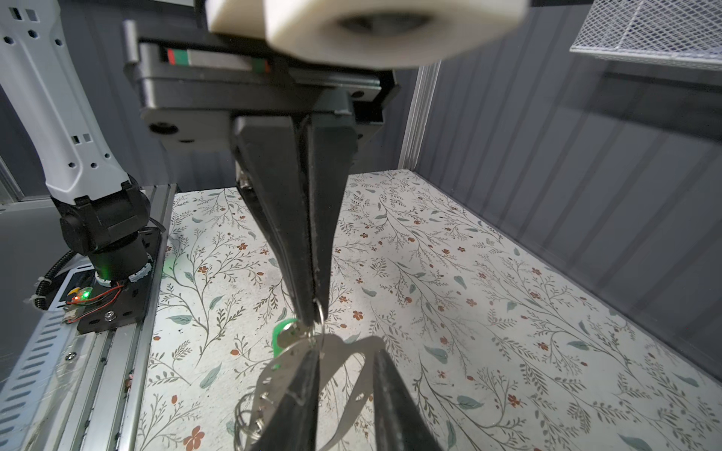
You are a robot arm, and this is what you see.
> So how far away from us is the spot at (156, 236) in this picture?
479 mm.
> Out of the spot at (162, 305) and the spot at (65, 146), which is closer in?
The spot at (65, 146).
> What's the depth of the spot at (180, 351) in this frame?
322 mm.
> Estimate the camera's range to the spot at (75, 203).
304 mm.
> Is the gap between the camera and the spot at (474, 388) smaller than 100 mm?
No.
